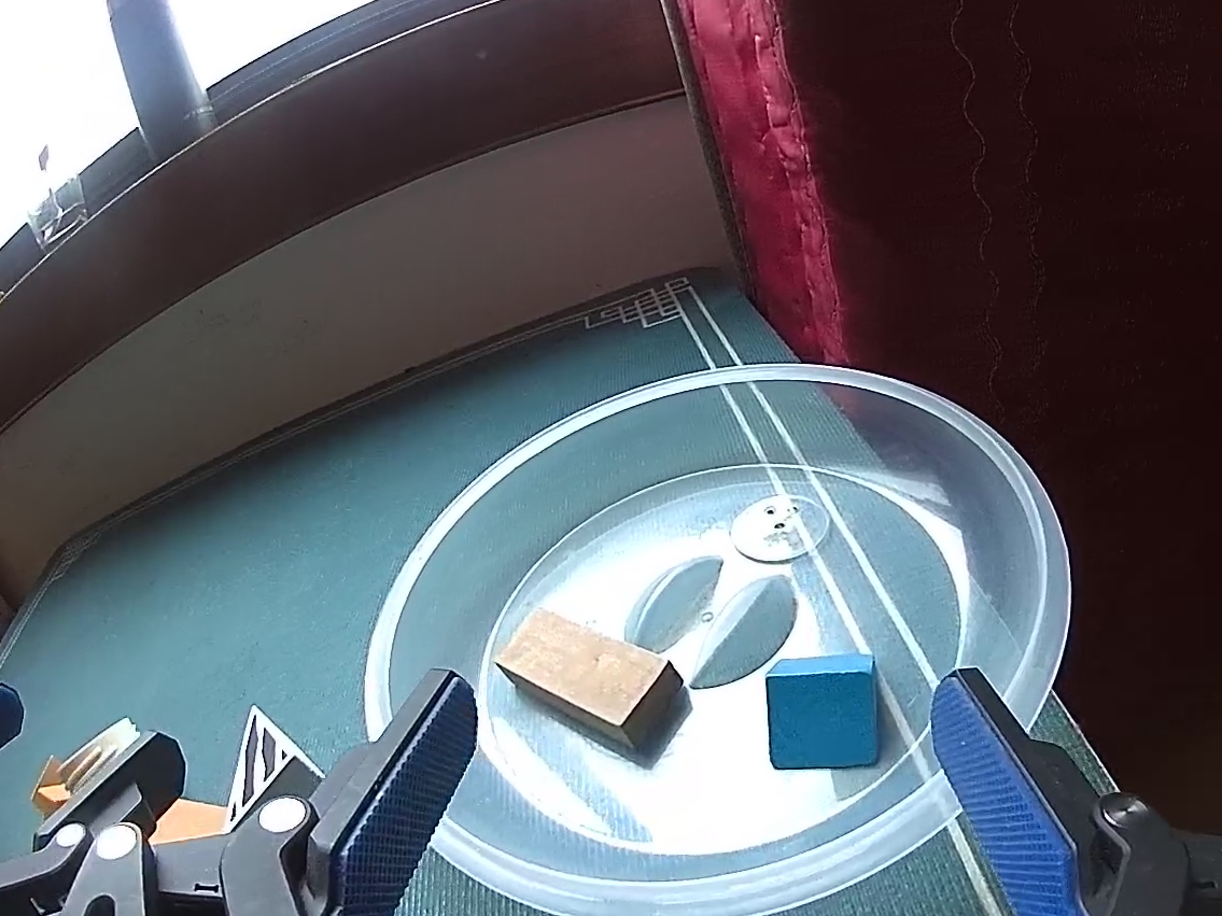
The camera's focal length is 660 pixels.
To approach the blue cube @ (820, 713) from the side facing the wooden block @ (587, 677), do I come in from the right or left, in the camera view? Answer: left
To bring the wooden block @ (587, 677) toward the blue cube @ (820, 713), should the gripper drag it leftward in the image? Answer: no
